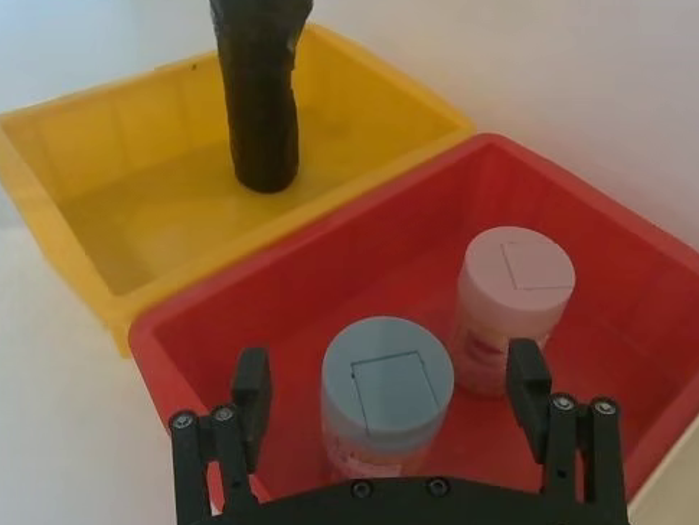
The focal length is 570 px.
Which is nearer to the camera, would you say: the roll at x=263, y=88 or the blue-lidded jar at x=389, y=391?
blue-lidded jar

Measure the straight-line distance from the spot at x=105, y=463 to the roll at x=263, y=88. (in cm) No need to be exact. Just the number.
21

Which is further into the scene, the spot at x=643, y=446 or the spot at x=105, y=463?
spot at x=105, y=463

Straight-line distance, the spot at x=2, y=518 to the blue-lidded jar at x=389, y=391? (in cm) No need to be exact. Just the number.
19

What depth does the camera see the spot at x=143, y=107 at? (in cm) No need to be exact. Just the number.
38

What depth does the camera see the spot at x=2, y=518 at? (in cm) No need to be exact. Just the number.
26

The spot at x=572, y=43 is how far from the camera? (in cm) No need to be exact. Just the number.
33

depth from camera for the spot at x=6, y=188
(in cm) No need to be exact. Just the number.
30

